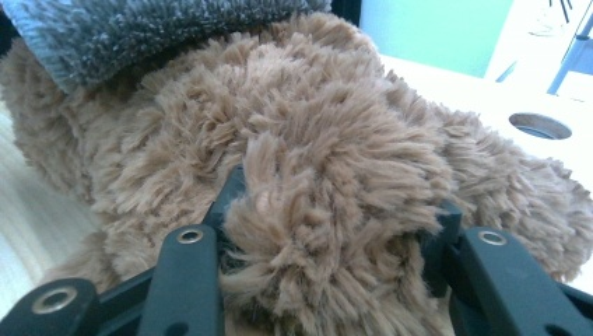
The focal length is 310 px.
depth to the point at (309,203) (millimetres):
75
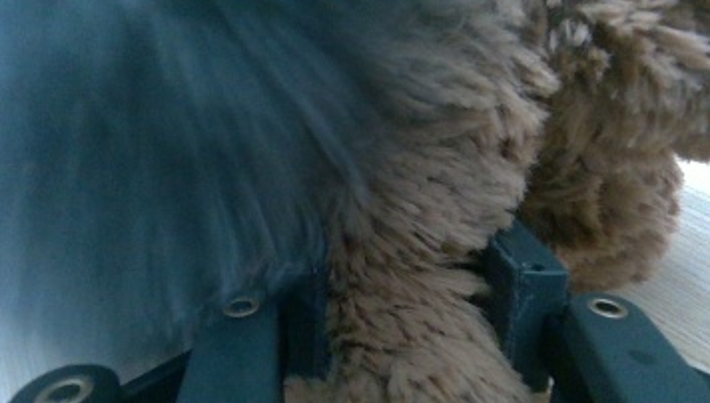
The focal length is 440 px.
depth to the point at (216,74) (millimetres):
73
